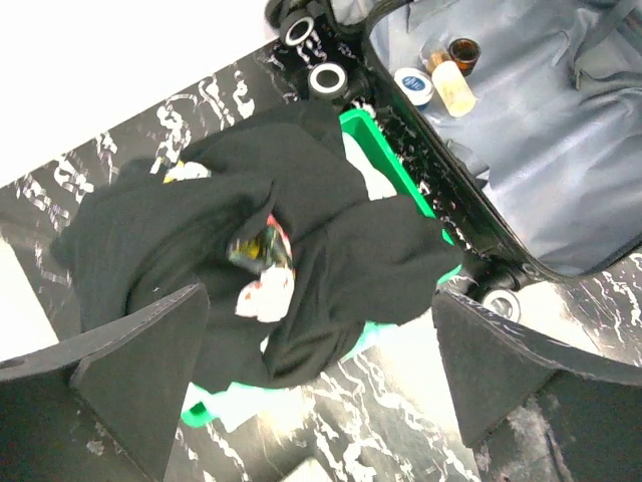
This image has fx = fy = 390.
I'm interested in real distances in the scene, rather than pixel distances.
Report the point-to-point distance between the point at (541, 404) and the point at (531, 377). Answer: 0.006 m
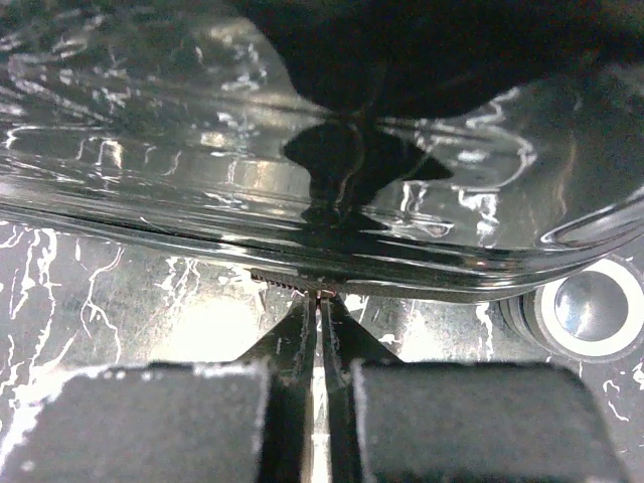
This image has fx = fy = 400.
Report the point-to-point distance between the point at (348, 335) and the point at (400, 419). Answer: 0.064 m
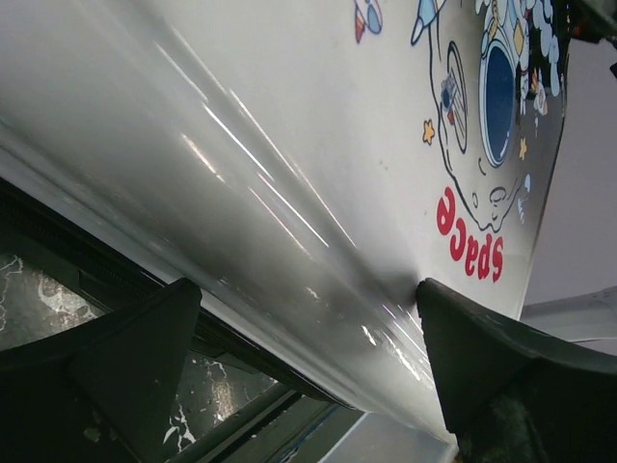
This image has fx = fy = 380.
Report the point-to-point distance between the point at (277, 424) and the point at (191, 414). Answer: 0.134 m
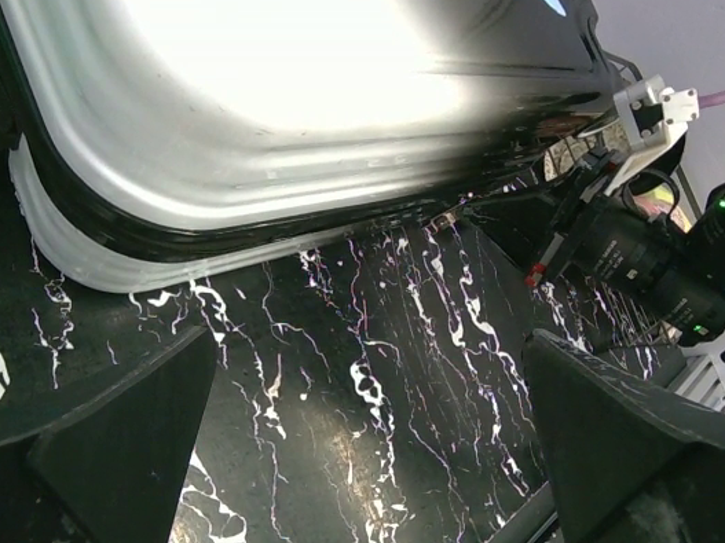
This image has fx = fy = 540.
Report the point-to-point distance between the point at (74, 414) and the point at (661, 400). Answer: 0.097 m
